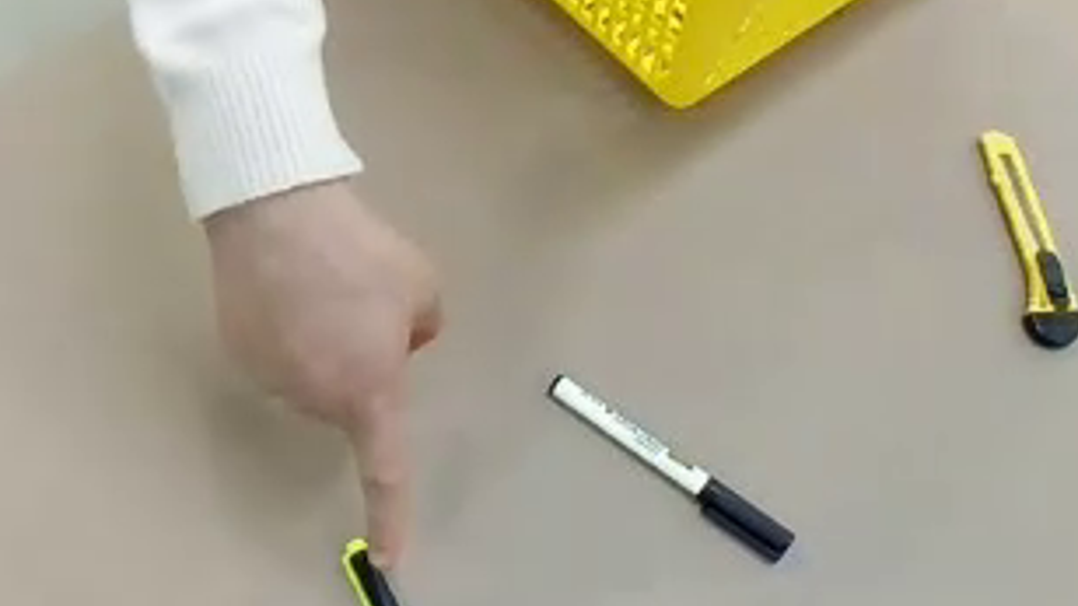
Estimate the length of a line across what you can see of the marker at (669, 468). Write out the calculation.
Physical span: about 13.5 cm
Endpoints: (554, 386), (785, 551)
Span in pixels = sqrt((785 - 554)^2 + (551 - 386)^2) = 284 px
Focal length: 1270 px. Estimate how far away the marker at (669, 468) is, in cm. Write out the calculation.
Depth = focal length * physical span / span in pixels = 1270 * 13.5 / 284 = 60.4 cm
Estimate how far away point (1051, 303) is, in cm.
68.7
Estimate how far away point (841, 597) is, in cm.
58.9
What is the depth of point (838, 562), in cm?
59.7
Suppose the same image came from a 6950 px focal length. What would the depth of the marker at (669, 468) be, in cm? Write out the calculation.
Depth = focal length * physical span / span in pixels = 6950 * 13.5 / 284 = 330.4 cm
